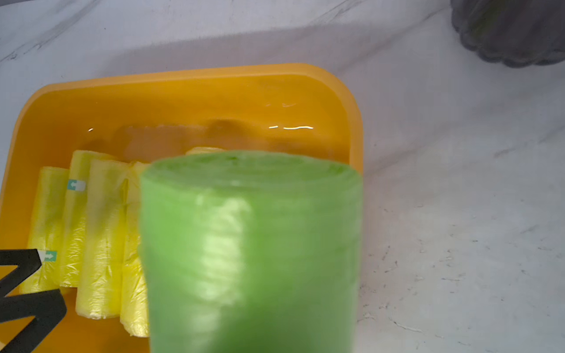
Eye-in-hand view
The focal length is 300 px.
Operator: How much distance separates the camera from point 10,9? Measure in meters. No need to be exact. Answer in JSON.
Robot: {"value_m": 0.44}
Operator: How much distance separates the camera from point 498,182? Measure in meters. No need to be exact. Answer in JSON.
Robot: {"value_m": 0.24}
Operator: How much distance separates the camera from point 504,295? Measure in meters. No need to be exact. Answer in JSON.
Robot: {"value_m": 0.23}
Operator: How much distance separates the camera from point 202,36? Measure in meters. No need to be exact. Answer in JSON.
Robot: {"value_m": 0.33}
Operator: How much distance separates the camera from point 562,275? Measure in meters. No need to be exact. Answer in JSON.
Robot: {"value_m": 0.22}
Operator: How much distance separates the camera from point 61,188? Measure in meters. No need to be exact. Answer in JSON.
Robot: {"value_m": 0.29}
